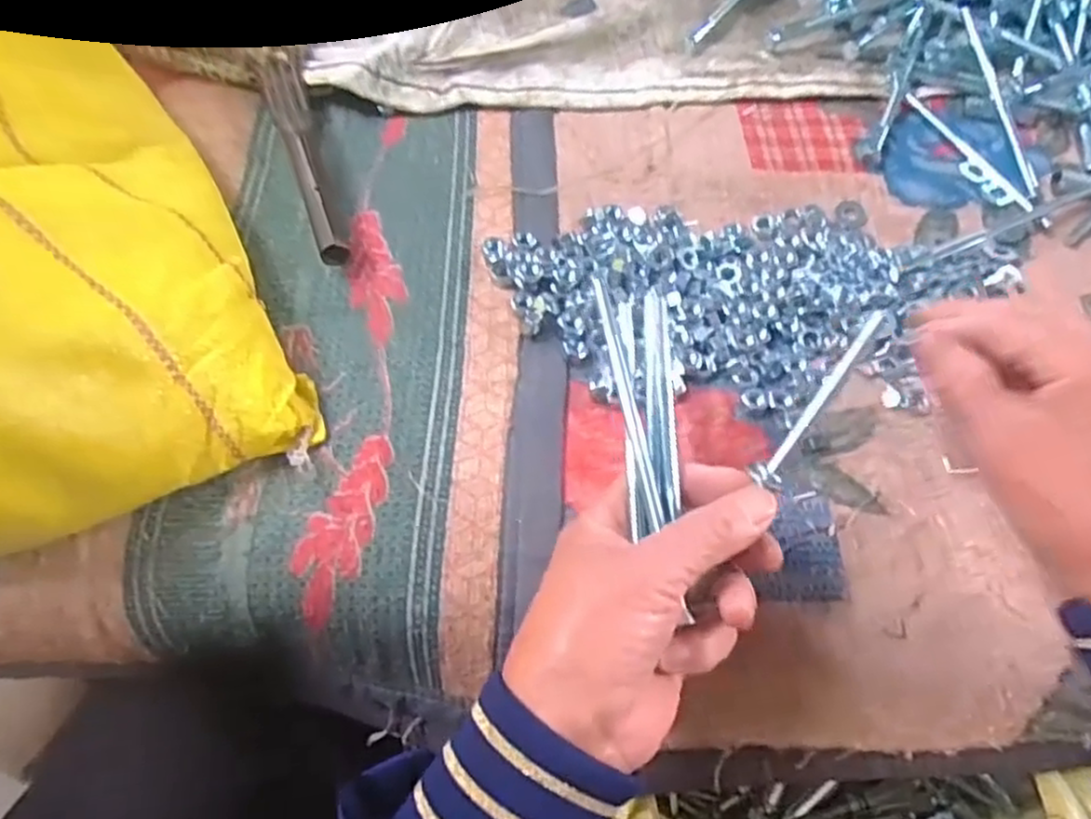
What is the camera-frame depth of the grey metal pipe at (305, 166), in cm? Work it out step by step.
Edges: (271, 48), (335, 266)
Actual span parallel to the image plane ≈ 13.4 cm
Span in pixels = √((335 - 271)² + (266 - 48)²) = 227 px
Focal length ≈ 730 px
Depth = focal length × actual span / span in pixels = 730 × 13.4 / 227 = 43.1 cm
